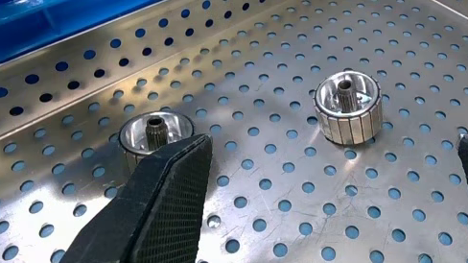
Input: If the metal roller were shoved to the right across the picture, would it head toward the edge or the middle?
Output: The edge.
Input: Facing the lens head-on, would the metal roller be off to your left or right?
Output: Left.
